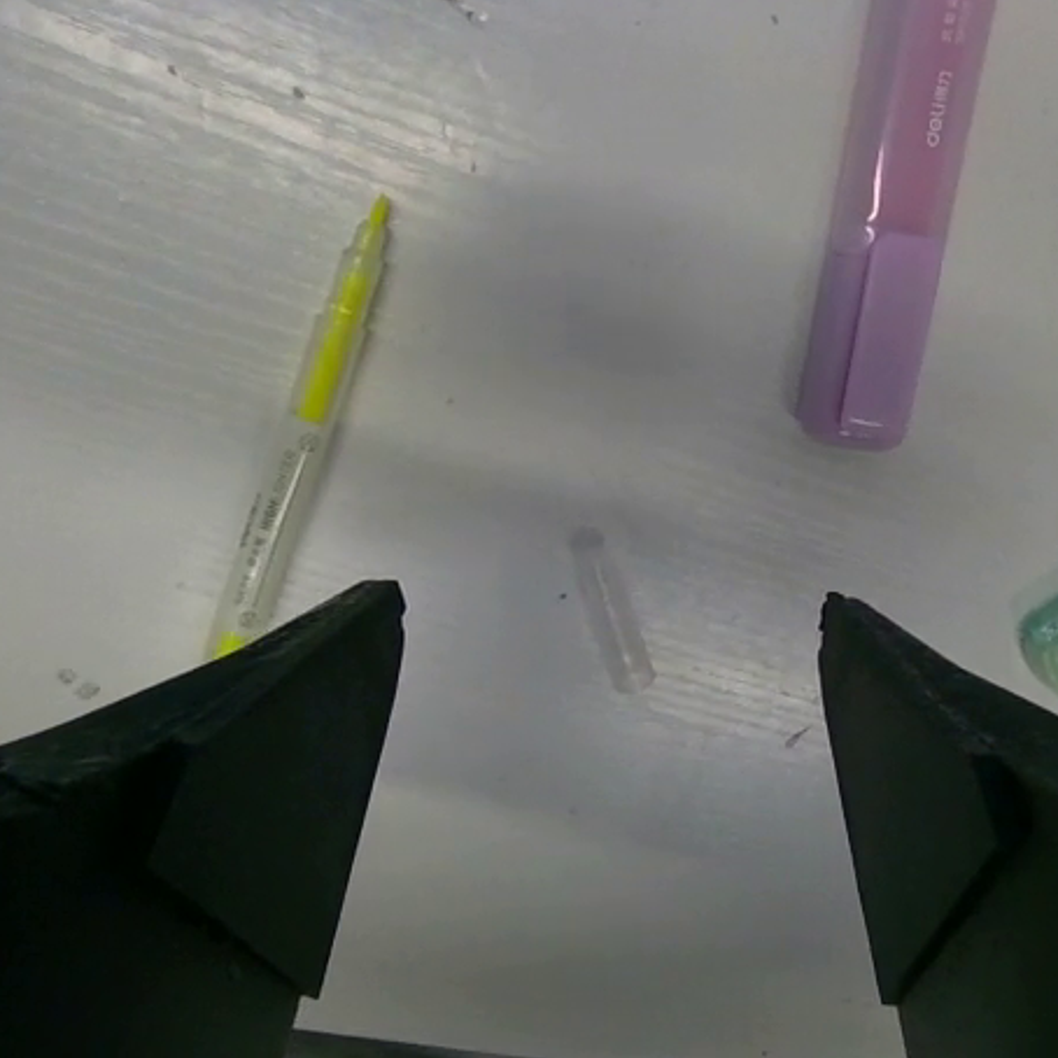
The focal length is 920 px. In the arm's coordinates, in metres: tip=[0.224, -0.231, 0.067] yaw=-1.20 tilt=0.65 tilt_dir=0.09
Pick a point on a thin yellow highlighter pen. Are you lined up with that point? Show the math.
Thin yellow highlighter pen: pixel (276, 518)
Spot straight below the gripper: (563, 521)
Error right in the picture ≈ -0.060 m
Error up in the picture ≈ 0.004 m
Picture right, in the arm's axes = (cos(yaw), sin(yaw)) = (cos(-1.20), sin(-1.20)) = (0.362, -0.932)
Picture up, in the arm's axes = (-sin(yaw), cos(yaw)) = (0.932, 0.362)
Move = error right * picture right + error up * picture up = -0.060 * (0.362, -0.932) + 0.004 * (0.932, 0.362) = (-0.018, 0.057) m
Goal = tip + move = (0.224, -0.231) + (-0.018, 0.057) = (0.206, -0.174) m
Distance to move = sqrt((-0.018)^2 + 0.057^2) = 0.060 m
Lined up (within 0.02 m)? 0.060 >= 0.02, so no
